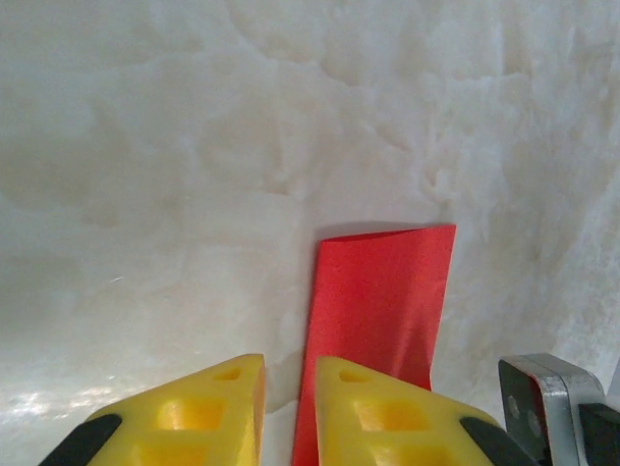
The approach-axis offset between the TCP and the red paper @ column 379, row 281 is 8.0 cm.
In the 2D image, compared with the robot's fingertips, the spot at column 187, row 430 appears lower.
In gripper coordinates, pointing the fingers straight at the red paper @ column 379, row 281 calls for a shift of 3.9 cm to the right and 2.7 cm down.
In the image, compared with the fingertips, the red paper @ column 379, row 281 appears higher.
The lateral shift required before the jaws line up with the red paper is 3.9 cm to the right.
